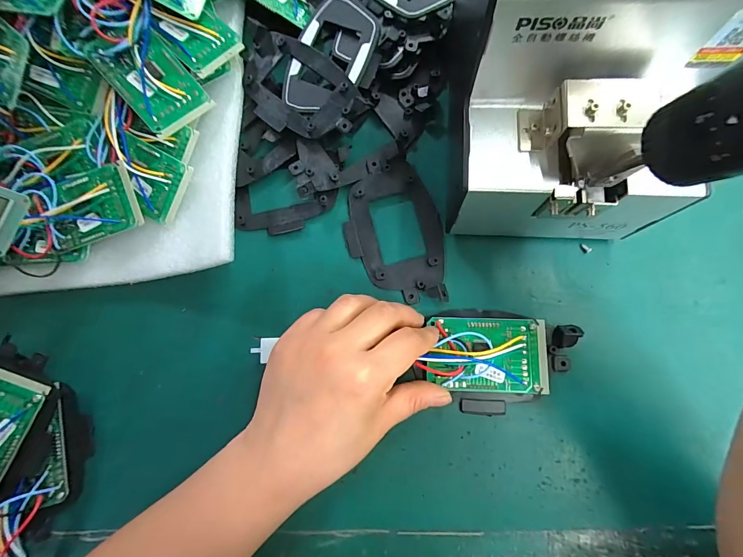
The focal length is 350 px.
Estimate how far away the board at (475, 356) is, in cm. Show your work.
Endpoints: (418, 359), (547, 362)
Real span ≈ 8.8 cm
Apparent span = √((547 − 418)² + (362 − 359)²) = 129 px
Distance from the camera = focal length × real span ÷ apparent span = 350 × 8.8 ÷ 129 = 23.9 cm
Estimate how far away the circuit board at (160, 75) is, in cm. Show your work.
Endpoints: (93, 51), (167, 136)
Real span ≈ 8.3 cm
Apparent span = √((167 − 93)² + (136 − 51)²) = 113 px
Distance from the camera = focal length × real span ÷ apparent span = 350 × 8.3 ÷ 113 = 25.7 cm
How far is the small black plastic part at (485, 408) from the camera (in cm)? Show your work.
Endpoints: (459, 406), (506, 408)
Real span ≈ 3.2 cm
Apparent span = √((506 − 459)² + (408 − 406)²) = 47 px
Distance from the camera = focal length × real span ÷ apparent span = 350 × 3.2 ÷ 47 = 23.8 cm
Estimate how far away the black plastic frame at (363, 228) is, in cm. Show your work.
Endpoints: (404, 159), (404, 301)
Real span ≈ 10.8 cm
Apparent span = 301 − 159 = 142 px
Distance from the camera = focal length × real span ÷ apparent span = 350 × 10.8 ÷ 142 = 26.6 cm
